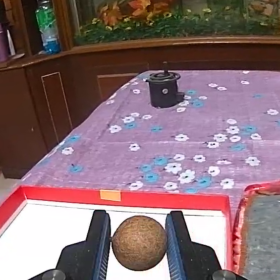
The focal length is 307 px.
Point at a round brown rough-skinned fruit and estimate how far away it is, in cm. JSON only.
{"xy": [139, 244], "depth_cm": 10.4}
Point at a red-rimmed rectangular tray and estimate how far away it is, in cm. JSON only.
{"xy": [120, 194], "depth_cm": 34.3}
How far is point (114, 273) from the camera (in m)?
0.265
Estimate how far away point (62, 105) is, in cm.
159.8
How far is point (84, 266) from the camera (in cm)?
8.5
